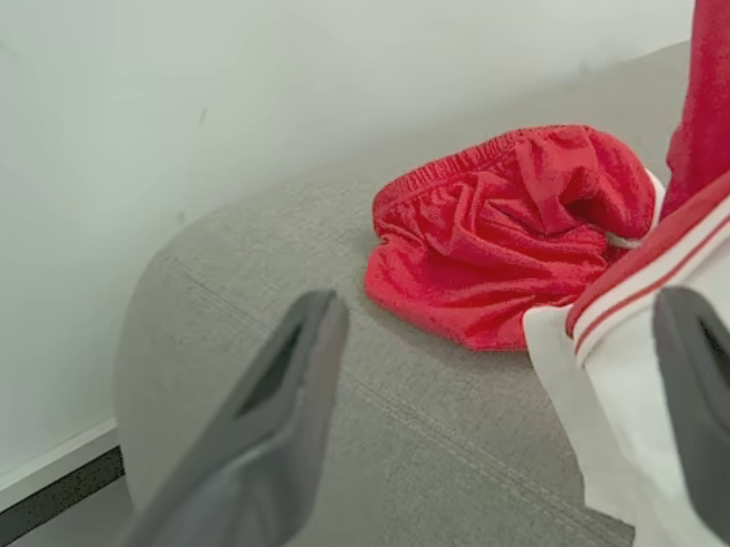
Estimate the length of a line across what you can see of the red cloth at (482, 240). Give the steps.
Real size ≈ 16.2 cm
Opposite edges: (401, 317), (599, 131)
Size in pixels = sqrt((599 - 401)^2 + (317 - 131)^2) = 272 px
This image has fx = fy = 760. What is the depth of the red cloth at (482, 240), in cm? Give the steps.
Depth = focal length * real size / size in pixels = 760 * 16.2 / 272 = 45.3 cm
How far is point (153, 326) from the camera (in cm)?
51.3
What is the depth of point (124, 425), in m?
0.553
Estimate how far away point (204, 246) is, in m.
0.523
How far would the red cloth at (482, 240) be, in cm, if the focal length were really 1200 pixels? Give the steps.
Depth = focal length * real size / size in pixels = 1200 * 16.2 / 272 = 71.5 cm
